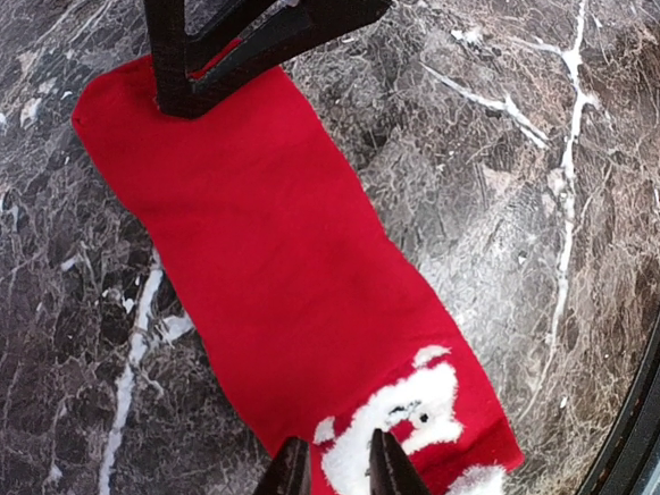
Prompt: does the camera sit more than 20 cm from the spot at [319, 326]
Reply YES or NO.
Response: NO

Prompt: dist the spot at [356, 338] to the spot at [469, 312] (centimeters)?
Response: approx. 5.1 cm

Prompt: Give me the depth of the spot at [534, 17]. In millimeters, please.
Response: approx. 179 mm

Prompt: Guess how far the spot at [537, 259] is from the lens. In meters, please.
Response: approx. 0.156 m

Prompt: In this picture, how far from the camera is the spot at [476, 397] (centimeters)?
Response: approx. 13.6 cm

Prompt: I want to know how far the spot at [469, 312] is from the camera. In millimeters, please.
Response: approx. 150 mm

